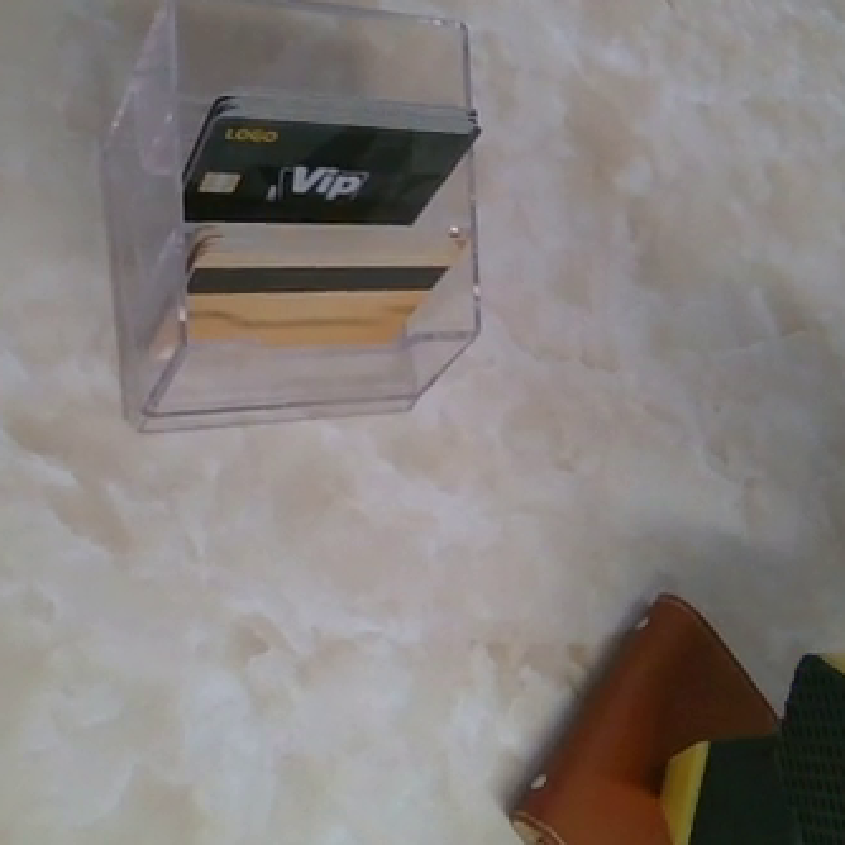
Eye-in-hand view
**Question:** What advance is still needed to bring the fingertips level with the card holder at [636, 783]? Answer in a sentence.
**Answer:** The gripper's remaining advance to be level with the card holder at [636, 783] is 170 millimetres.

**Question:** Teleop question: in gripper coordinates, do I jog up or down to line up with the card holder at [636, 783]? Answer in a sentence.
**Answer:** For pointing at the card holder at [636, 783], the required vertical shift in the end effector's frame is down.

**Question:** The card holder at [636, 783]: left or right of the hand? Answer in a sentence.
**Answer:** To line up with the card holder at [636, 783], the gripper must shift right.

